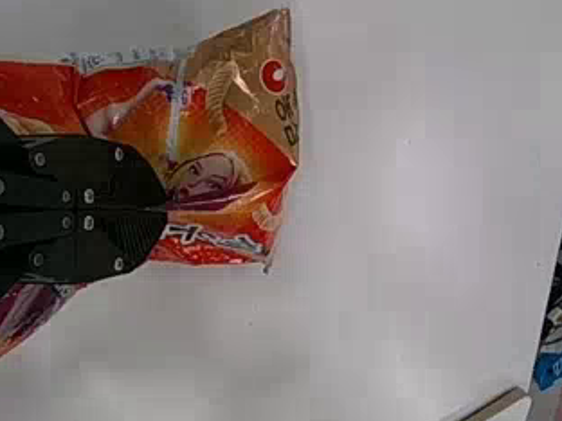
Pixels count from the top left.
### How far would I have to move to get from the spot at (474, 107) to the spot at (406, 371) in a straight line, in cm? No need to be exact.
Around 31 centimetres.

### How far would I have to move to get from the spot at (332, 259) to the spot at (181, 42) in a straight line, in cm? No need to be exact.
Around 21 centimetres.

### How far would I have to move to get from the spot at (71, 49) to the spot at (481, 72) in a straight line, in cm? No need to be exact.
Around 30 centimetres.

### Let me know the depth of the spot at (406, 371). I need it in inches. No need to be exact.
Roughly 18 inches from the viewpoint.

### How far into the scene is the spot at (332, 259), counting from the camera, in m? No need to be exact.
Roughly 0.35 metres from the viewpoint.

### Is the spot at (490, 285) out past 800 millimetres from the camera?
No.

